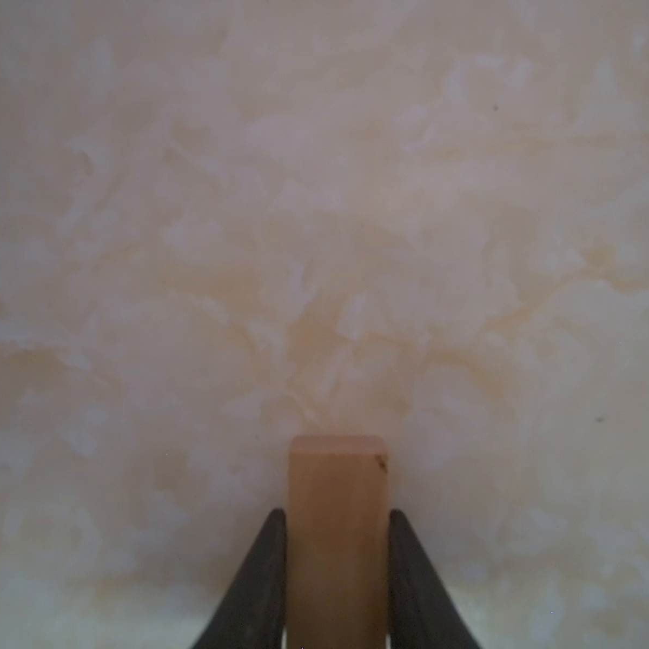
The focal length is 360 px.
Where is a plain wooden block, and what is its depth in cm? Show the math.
Location: (338, 512)
Opposite edges: (288, 542), (388, 543)
Size in the image = √((388 − 288)² + (543 − 542)²) = 100 px
Actual size ≈ 2.2 cm
Depth = focal length × actual size ÷ size in the image = 360 × 2.2 ÷ 100 = 7.9 cm
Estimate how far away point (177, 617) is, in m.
0.096
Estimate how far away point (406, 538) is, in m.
0.081
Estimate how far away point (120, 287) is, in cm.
9.7
